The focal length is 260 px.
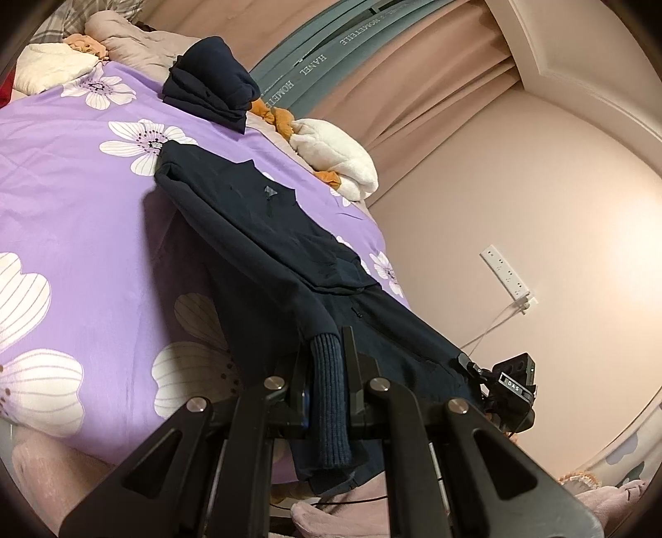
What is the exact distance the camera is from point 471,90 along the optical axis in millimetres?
1275

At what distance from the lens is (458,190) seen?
4.618ft

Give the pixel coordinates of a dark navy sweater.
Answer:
[265, 232]

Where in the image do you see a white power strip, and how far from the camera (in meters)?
[507,275], 1.023 meters

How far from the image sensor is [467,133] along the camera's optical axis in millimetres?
1496

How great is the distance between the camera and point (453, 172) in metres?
1.478

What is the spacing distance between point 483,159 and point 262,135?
1409 millimetres

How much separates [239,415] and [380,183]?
1.875 m

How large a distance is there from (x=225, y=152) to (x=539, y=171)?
1597 mm

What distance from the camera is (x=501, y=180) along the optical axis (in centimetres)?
120.8

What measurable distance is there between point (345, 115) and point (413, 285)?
3.616ft

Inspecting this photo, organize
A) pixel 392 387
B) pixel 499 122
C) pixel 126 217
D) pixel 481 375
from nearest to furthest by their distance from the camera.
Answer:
1. pixel 392 387
2. pixel 126 217
3. pixel 481 375
4. pixel 499 122

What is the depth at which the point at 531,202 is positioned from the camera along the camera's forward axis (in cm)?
103.7

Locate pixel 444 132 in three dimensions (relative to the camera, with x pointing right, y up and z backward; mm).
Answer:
(843, 1021, -1548)

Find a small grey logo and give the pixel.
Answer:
(270, 190)

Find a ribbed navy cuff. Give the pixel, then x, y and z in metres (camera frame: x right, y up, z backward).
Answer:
[329, 397], at (-0.001, -0.042, -0.076)

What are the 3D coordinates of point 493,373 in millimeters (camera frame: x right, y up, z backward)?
(222, -141, -274)

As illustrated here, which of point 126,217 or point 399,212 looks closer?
point 126,217

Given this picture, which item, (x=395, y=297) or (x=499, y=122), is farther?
(x=499, y=122)

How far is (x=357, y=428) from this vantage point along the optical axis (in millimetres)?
66

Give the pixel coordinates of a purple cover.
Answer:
[75,215]

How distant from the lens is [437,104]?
4.504ft
